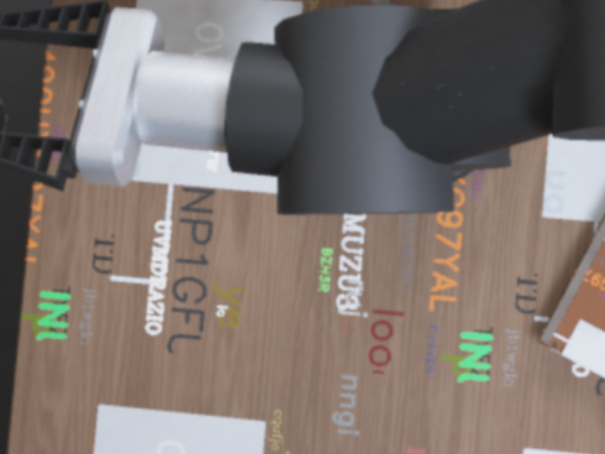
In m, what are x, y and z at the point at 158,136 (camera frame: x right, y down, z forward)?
(-0.080, -0.050, 0.523)

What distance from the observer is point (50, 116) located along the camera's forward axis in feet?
2.612

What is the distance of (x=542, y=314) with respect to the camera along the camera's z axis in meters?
0.805

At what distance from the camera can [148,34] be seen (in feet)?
1.759

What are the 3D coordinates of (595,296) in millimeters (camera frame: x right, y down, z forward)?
(230, 54, 773)

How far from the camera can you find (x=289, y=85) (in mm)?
496

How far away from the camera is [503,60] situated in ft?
1.445

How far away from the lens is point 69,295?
0.797 meters

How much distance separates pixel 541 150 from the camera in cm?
80.5

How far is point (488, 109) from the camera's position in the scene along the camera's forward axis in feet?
1.488

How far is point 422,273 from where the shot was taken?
803mm
